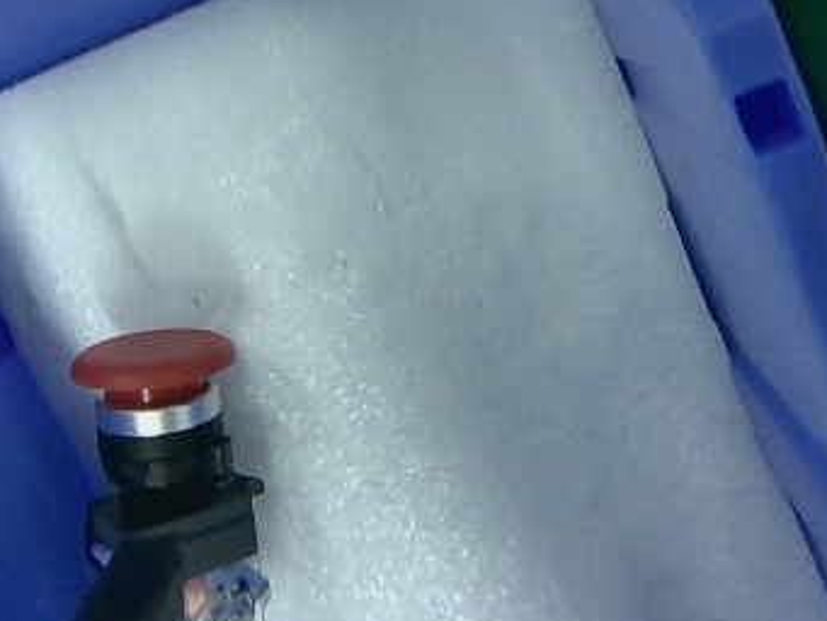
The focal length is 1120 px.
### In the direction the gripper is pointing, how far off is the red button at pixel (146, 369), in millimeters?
about 90 millimetres

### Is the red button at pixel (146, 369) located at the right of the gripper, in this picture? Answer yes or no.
no

